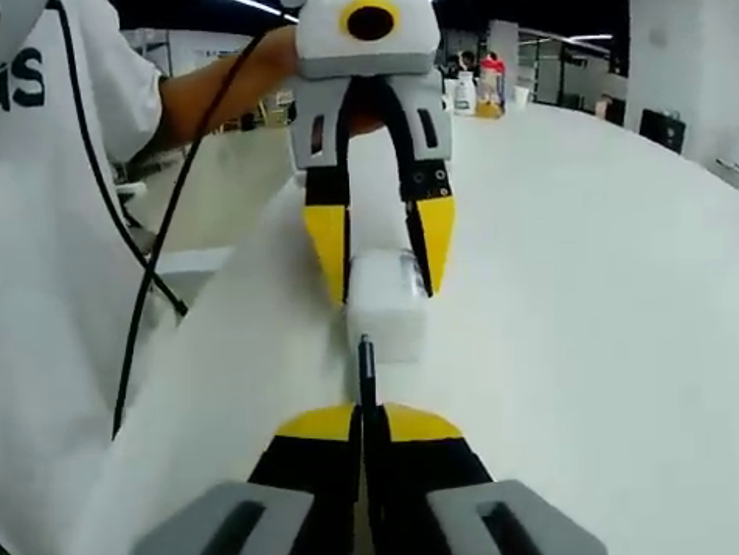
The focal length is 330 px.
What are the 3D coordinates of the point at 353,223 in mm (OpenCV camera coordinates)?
(-14, -46, 272)

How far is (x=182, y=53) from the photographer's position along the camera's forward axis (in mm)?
4153

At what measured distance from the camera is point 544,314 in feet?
0.56

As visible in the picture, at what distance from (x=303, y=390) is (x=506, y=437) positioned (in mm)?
89

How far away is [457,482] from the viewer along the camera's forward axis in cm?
6.8

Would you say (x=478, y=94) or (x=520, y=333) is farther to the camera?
(x=478, y=94)

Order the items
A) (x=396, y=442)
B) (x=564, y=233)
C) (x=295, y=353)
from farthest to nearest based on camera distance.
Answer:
(x=564, y=233) > (x=295, y=353) > (x=396, y=442)

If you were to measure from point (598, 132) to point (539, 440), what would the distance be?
1.07 m

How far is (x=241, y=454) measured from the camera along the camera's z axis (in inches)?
4.36

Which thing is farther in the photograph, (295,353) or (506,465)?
(295,353)

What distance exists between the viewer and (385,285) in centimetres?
14.1

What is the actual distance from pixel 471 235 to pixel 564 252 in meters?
0.08

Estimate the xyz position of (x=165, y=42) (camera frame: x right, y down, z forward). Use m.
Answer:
(-3.398, -3.847, 3.574)

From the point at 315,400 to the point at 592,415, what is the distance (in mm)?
125

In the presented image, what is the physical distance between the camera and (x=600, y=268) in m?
0.20

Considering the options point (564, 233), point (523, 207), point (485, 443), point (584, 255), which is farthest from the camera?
point (523, 207)

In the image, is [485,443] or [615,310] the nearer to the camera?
[485,443]

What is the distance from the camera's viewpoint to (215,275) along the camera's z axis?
8.40 inches

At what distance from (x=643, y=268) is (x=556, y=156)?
34.6cm

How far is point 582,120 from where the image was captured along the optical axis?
103.9cm

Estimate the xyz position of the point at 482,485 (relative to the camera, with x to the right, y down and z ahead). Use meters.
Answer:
(0.027, 0.050, 0.064)

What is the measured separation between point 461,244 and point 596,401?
0.15 meters

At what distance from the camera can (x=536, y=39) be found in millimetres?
4812
